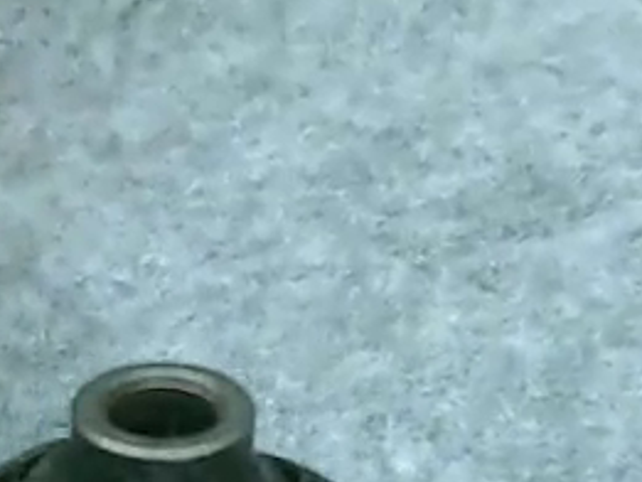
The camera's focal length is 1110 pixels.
lens-to-spot at pixel (402,190) distance (millimetres): 191
3D dist the spot at pixel (264,57) to the spot at pixel (136,340) (millimetres): 55
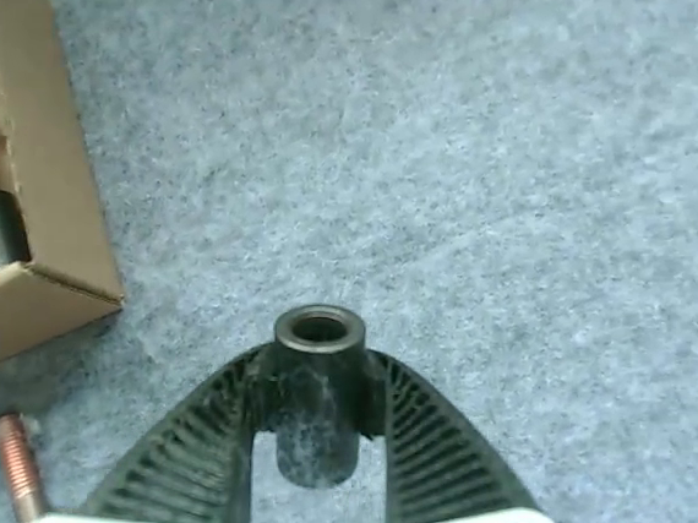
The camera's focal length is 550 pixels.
lens-to-spot at pixel (506,499) distance (millimetres): 82
3D dist the spot at pixel (458,53) to the spot at pixel (356,199) (millimetres): 69
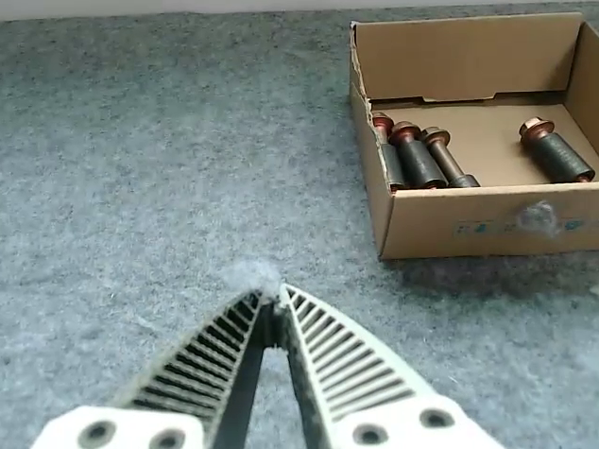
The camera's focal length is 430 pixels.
lens-to-spot at pixel (548,378) distance (millimetres): 186
3D dist the spot at pixel (244,214) to the spot at pixel (165,247) (millimetres): 47
